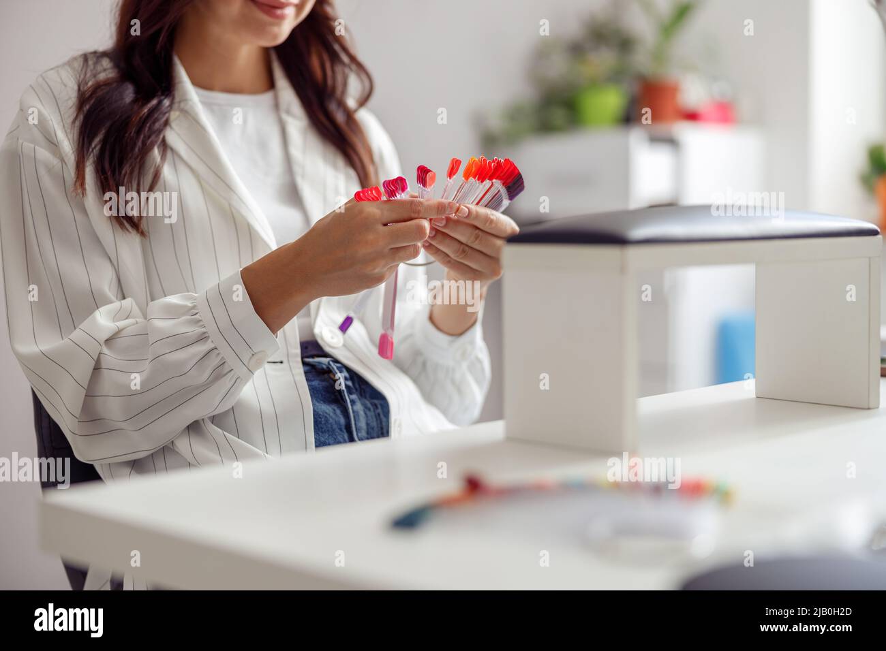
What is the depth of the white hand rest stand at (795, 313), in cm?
67.7
